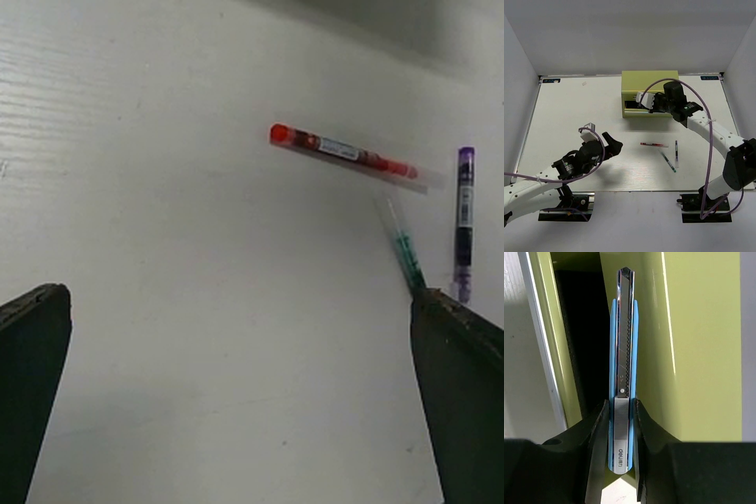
Find the left/right offset of the green pen @ (x=402, y=244) relative to the tips of the gripper.
[A] left 9.6cm
[B] right 9.6cm
B
Left or right of the gripper: the red pen @ (x=342, y=156)?
[A] right
[B] left
A
Find the depth of the green pen @ (x=402, y=244).
[A] 39.4cm
[B] 21.2cm
A
I need the approach-axis distance from the fingertips to the red pen @ (x=342, y=156).
[A] 17.7cm
[B] 4.9cm
[C] 9.3cm
A
